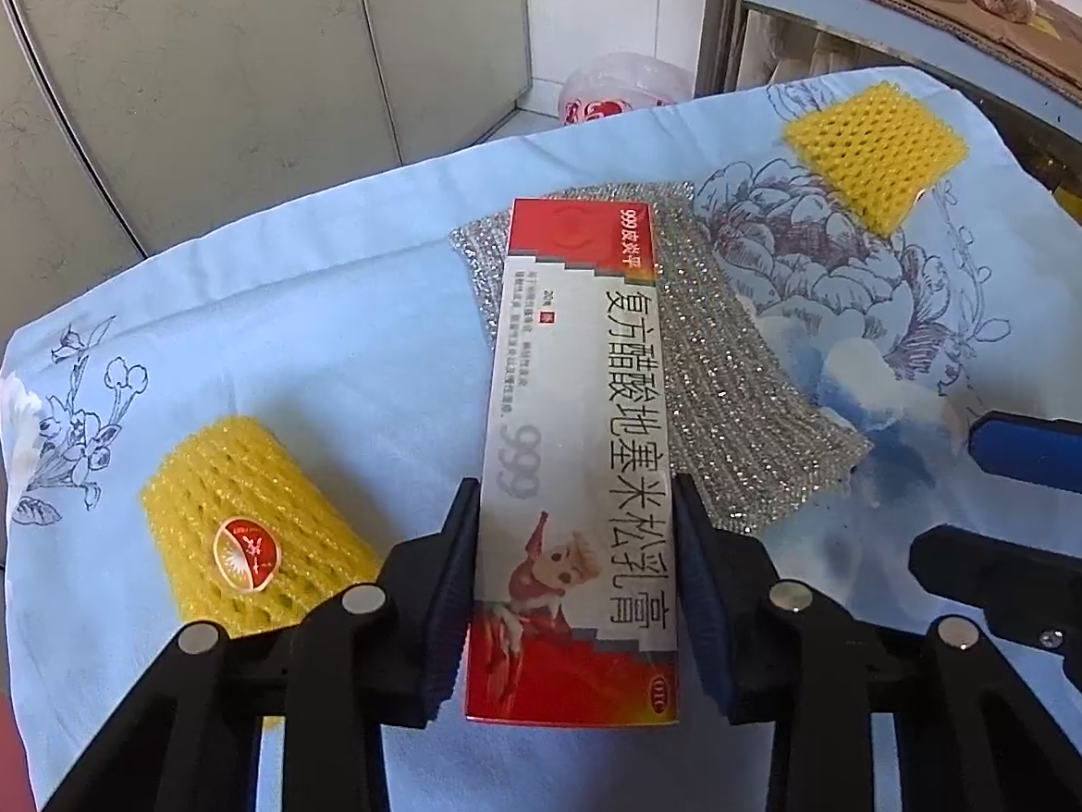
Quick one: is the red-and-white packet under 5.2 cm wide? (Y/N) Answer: Y
